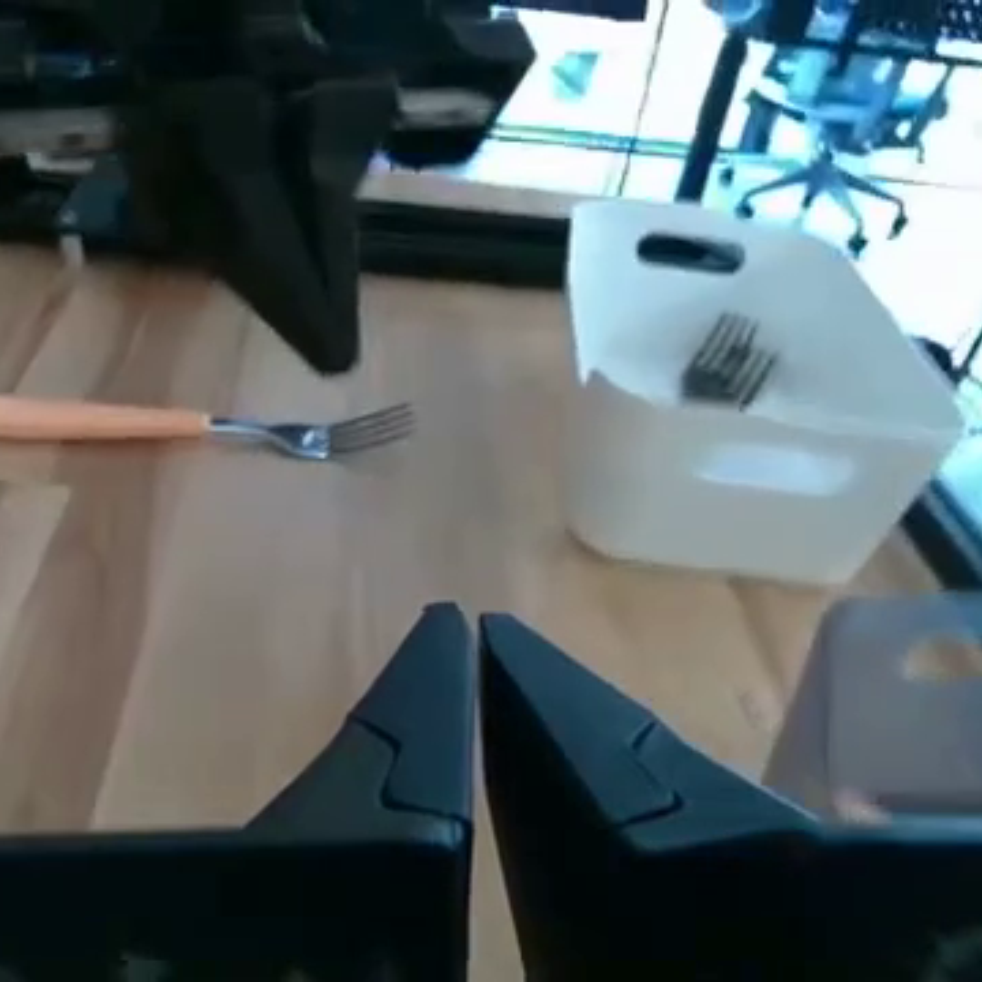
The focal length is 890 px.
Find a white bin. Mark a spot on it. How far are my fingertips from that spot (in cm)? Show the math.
Where the fingertips would meet: at (493, 643), depth ~ 10.9 cm
White bin: at (767, 489), depth ~ 32.8 cm
Forward = object depth - fingertip depth = 32.8 - 10.9 = 21.9 cm
Right of the fingertips ~ 12.3 cm
Down from the fingertips ~ -1.9 cm
Distance = sqrt(forward**2 + right**2 + down**2) = sqrt(21.9**2 + 12.3**2 + (-1.9)**2) = 25.2 cm
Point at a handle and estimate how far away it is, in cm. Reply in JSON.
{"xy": [4, 418], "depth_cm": 37.6}
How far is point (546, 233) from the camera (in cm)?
58.5
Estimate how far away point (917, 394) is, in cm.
36.7
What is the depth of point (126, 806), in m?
0.255
